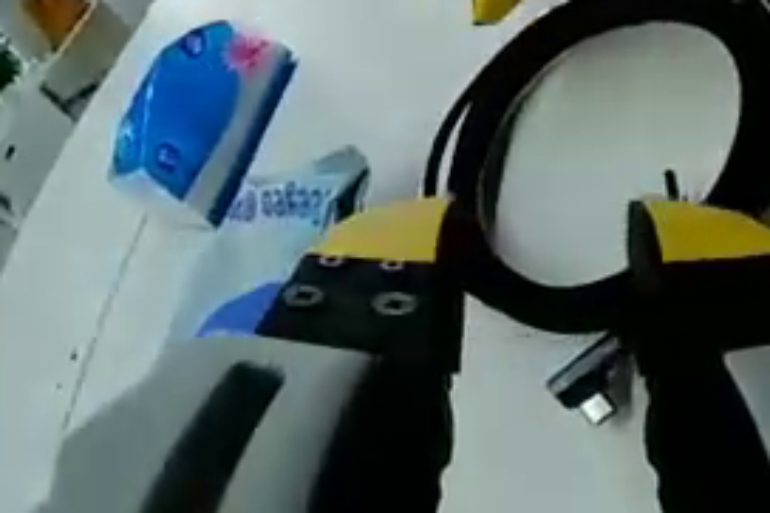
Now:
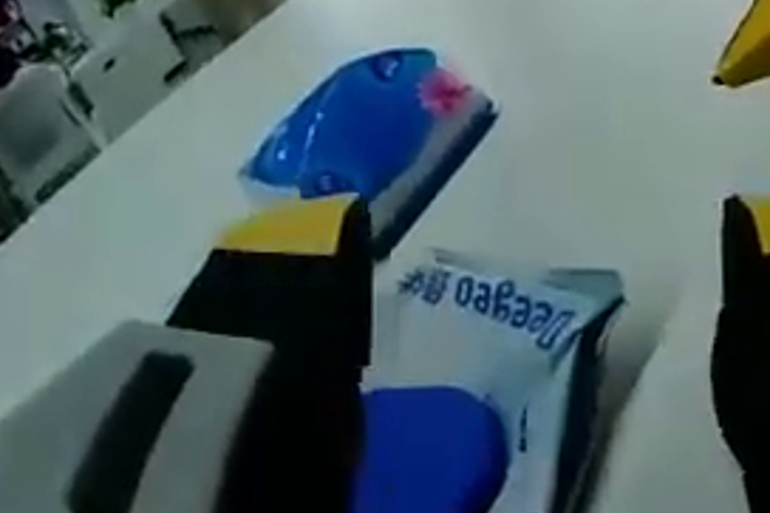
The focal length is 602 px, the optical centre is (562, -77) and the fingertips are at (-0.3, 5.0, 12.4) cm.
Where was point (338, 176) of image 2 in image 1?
[173, 148]
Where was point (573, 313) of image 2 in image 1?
[330, 190]
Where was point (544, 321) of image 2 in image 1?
[316, 205]
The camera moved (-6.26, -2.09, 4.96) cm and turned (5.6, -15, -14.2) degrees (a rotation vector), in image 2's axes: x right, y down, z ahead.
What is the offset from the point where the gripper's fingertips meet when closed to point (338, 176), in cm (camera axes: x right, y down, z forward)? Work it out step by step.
Match in image 1: (173, 148)
Lens distortion: too large to triangulate
Estimated depth: about 27.5 cm
Right of the camera: about -11.6 cm
Down from the camera: about 13.0 cm
From the fingertips = (right, down, depth) - fingertips = (-11.6, 13.0, 27.5) - (-0.3, 5.0, 12.4) = (-11.3, 8.0, 15.1) cm
Would the fingertips close on that exact spot? no
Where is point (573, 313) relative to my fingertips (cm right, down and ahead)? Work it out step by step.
Match in image 1: (330, 190)
Lens distortion: too large to triangulate
Estimated depth: about 16.4 cm
Right of the camera: about 0.3 cm
Down from the camera: about 12.5 cm
From the fingertips = (right, down, depth) - fingertips = (0.3, 12.5, 16.4) - (-0.3, 5.0, 12.4) = (0.6, 7.5, 4.0) cm
Would the fingertips close on that exact spot? no
